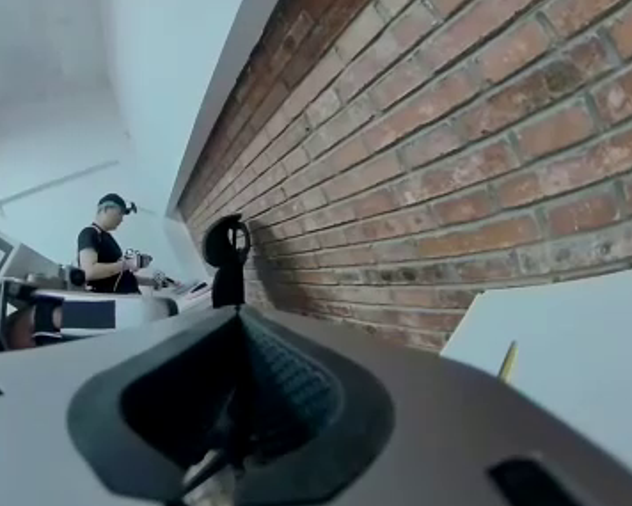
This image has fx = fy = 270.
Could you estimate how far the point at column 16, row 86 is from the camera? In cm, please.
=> About 113.9 cm
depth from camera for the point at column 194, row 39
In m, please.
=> About 0.505 m
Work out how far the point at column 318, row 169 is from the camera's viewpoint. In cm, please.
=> About 66.9 cm
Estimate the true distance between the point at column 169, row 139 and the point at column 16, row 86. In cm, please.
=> About 224.1 cm
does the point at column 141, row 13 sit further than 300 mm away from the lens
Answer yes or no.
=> Yes
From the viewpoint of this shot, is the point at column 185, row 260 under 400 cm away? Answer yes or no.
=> Yes
